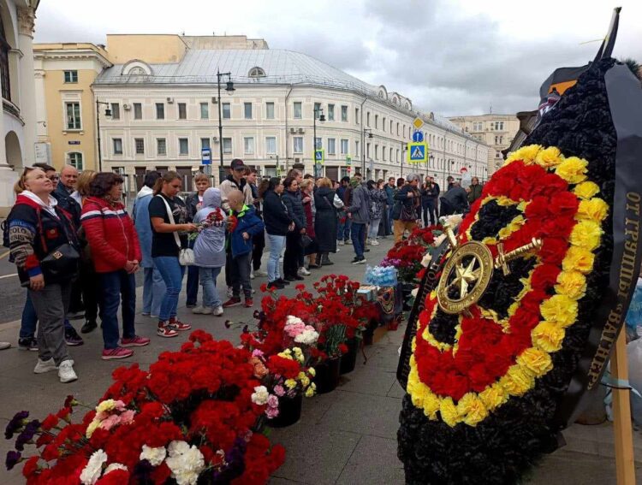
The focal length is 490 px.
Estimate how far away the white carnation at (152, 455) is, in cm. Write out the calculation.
Edges: (139, 455), (166, 455)
Actual size ≈ 11.5 cm
Apparent size = 166 - 139 = 27 px
Depth = focal length · actual size / apparent size = 490 · 11.5 / 27 = 208.7 cm
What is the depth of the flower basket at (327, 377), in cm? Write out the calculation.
Edges: (327, 358), (327, 392)
Actual size ≈ 27.4 cm
Apparent size = 392 - 358 = 34 px
Depth = focal length · actual size / apparent size = 490 · 27.4 / 34 = 394.9 cm
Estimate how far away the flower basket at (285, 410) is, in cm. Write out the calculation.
Edges: (297, 394), (284, 427)
Actual size ≈ 24.7 cm
Apparent size = √((297 - 284)² + (427 - 394)²) = 35 px
Depth = focal length · actual size / apparent size = 490 · 24.7 / 35 = 345.8 cm
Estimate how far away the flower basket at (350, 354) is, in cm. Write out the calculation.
Edges: (354, 337), (345, 374)
Actual size ≈ 33.6 cm
Apparent size = √((354 - 345)² + (374 - 337)²) = 38 px
Depth = focal length · actual size / apparent size = 490 · 33.6 / 38 = 433.3 cm
